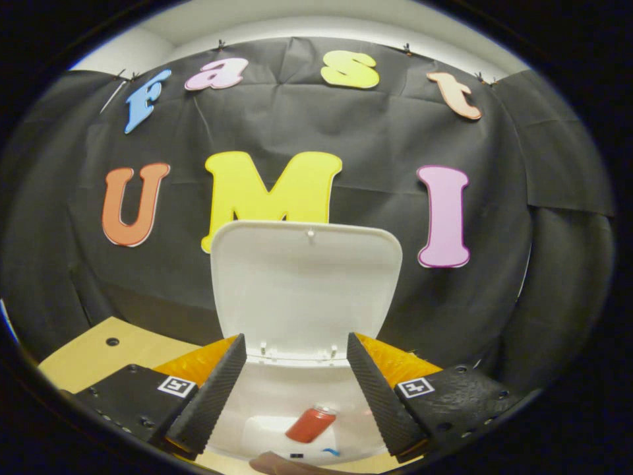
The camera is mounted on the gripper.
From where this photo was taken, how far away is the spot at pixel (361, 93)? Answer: 47.9 cm
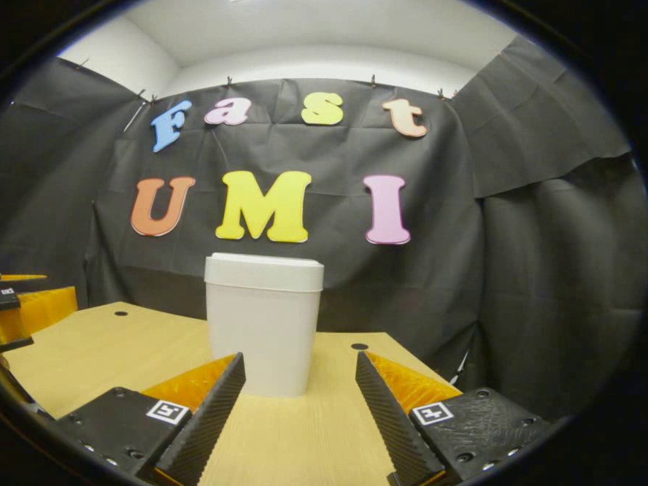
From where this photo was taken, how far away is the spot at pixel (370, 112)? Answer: 92.0 cm
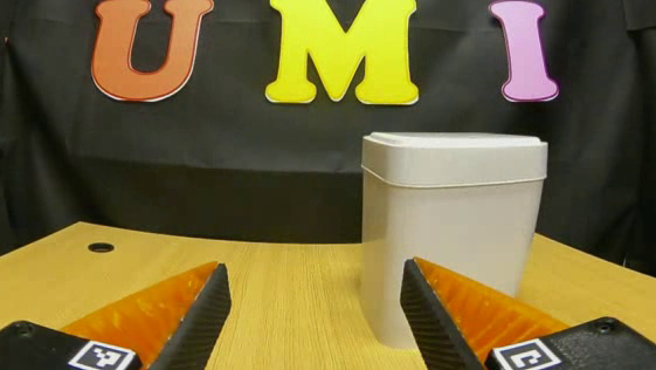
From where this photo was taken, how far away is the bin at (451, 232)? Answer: 34.4 cm
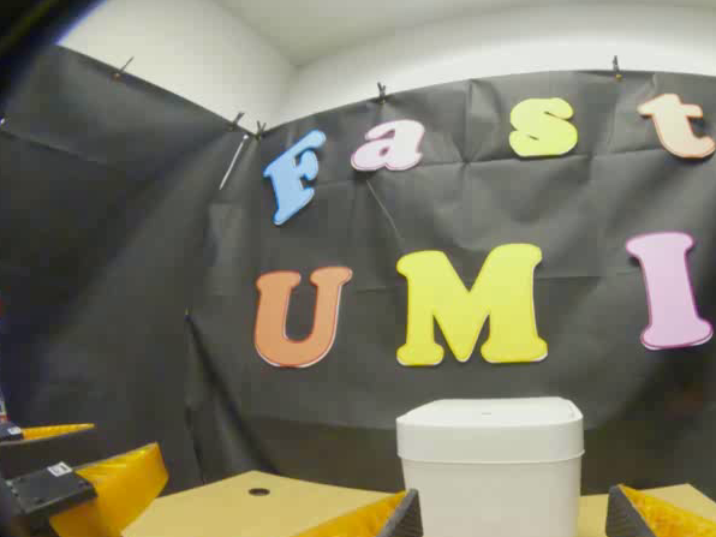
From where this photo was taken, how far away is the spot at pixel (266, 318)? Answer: 110.8 cm
